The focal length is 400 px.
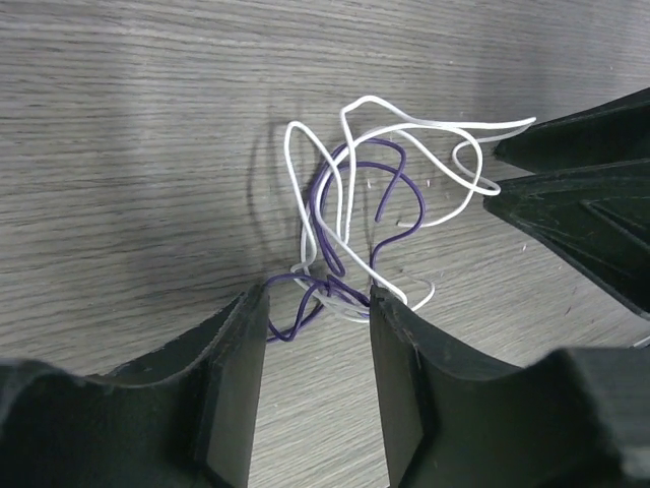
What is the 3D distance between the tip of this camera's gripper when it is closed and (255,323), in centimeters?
4.1

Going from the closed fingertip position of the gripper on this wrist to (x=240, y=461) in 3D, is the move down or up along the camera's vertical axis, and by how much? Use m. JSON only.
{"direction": "down", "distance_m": 0.033}

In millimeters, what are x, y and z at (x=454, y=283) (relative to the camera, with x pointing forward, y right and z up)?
(212, 68, -20)

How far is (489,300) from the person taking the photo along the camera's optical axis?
0.762 feet

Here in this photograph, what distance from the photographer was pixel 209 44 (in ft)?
0.402

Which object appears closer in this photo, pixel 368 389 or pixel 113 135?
pixel 113 135

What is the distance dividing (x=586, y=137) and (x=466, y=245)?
73 millimetres

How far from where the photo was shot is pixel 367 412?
0.658 feet

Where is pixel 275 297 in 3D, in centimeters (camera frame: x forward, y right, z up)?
(15.7, -2.0, -2.0)

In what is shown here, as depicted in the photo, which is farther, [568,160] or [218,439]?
[568,160]

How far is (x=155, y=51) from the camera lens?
0.116 meters

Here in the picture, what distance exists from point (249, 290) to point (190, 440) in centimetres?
7.7

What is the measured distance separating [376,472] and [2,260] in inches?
7.80

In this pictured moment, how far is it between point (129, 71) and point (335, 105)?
71mm

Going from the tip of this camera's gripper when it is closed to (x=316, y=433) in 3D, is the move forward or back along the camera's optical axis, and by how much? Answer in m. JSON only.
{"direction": "forward", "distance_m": 0.036}

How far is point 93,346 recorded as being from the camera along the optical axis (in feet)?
0.414

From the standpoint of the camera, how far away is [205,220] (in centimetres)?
13.5

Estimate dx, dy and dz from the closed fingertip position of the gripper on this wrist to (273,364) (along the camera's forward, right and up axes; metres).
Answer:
(0.015, -0.018, -0.030)

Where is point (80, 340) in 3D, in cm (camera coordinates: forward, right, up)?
(12.4, -7.7, -2.9)

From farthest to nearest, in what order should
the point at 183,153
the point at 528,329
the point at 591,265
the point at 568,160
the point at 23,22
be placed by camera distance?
the point at 528,329, the point at 568,160, the point at 591,265, the point at 183,153, the point at 23,22

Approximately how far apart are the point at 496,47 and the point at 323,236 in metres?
0.125

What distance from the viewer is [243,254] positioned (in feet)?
0.477

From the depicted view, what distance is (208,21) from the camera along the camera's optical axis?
0.121 metres

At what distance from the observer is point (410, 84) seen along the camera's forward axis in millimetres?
166

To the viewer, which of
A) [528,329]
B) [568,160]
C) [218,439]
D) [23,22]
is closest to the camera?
[218,439]

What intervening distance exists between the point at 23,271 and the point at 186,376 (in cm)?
8.0
